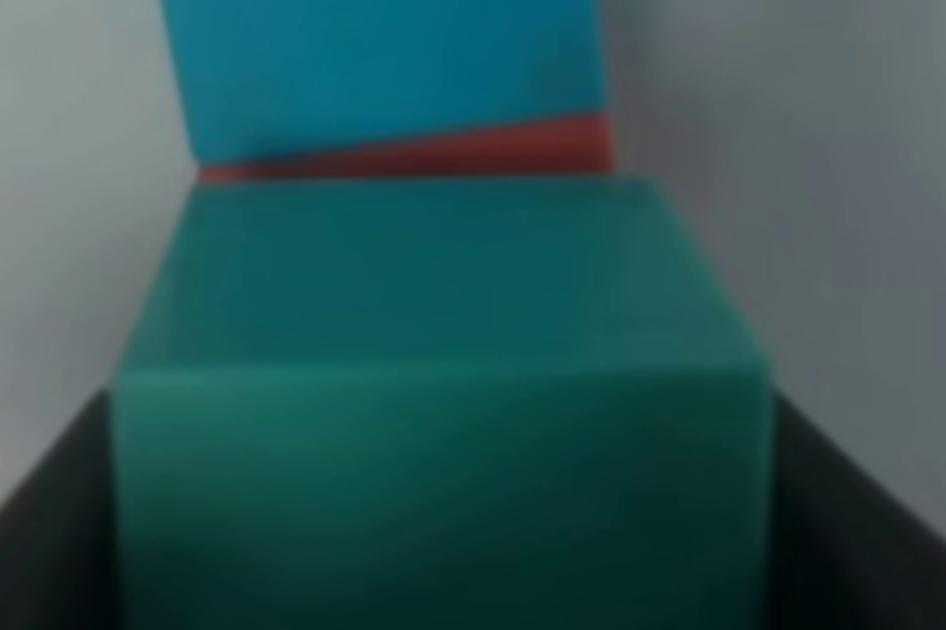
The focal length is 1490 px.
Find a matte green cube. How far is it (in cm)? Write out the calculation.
Location: (444, 425)
Edge pixels: (113, 430), (770, 430)
Size in pixels = 770 - 113 = 657 px
Actual size: about 5.1 cm
Depth = focal length * actual size / size in pixels = 1490 * 5.1 / 657 = 11.6 cm
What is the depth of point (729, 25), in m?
0.181
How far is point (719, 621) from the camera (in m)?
0.118
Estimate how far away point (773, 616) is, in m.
0.120
